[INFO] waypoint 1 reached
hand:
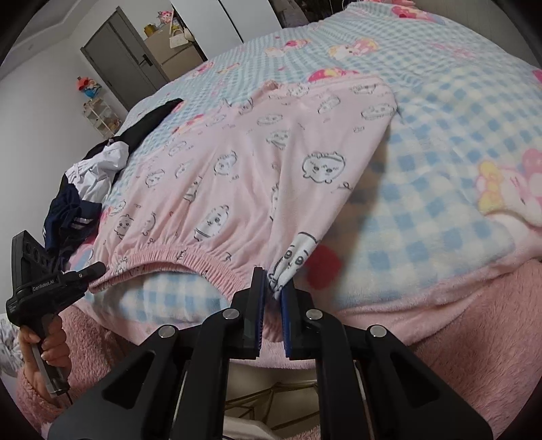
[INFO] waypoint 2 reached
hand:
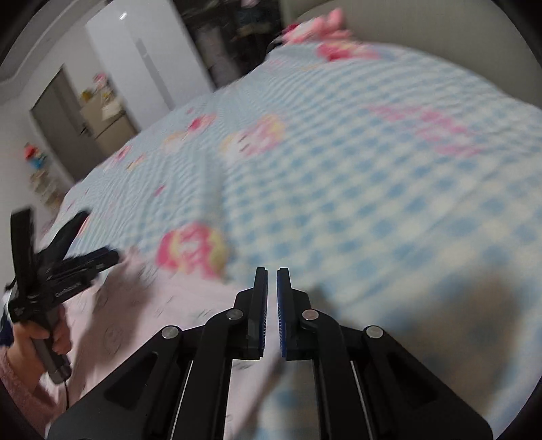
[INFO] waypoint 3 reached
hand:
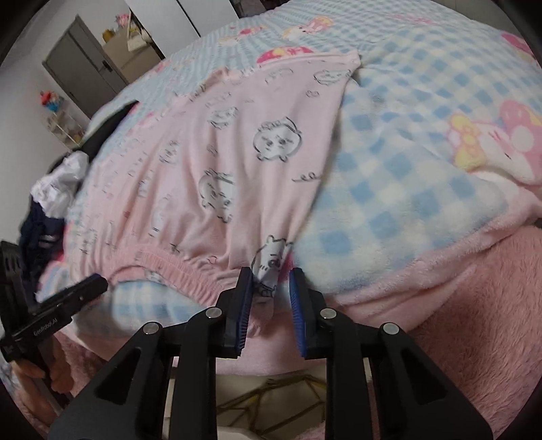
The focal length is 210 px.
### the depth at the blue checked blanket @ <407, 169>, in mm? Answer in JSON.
{"result_mm": 102}

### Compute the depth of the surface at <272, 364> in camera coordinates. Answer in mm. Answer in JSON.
{"result_mm": 113}

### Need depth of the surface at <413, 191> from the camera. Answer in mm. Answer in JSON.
{"result_mm": 96}

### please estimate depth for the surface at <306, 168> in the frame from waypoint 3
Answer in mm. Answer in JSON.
{"result_mm": 129}

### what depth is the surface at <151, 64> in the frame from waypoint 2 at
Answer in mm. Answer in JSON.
{"result_mm": 1173}

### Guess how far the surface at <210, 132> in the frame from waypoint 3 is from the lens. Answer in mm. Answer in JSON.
{"result_mm": 189}

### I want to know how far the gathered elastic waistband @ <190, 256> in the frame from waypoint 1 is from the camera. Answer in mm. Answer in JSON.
{"result_mm": 179}

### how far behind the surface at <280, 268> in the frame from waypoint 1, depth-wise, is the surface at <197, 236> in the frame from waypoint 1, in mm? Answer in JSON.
{"result_mm": 79}

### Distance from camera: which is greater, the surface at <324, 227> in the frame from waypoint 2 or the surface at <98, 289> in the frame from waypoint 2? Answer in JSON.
{"result": "surface at <98, 289> in the frame from waypoint 2"}

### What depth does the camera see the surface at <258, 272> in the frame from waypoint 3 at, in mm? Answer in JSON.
{"result_mm": 114}

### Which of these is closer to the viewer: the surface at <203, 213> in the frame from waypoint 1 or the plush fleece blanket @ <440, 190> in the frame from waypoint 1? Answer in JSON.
{"result": "plush fleece blanket @ <440, 190> in the frame from waypoint 1"}

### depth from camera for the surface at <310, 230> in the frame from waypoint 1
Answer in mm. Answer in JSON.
{"result_mm": 128}

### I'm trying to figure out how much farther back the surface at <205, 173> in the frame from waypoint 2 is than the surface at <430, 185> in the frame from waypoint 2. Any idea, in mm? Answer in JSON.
{"result_mm": 221}

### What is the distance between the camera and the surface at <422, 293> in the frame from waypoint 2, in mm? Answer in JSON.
{"result_mm": 88}

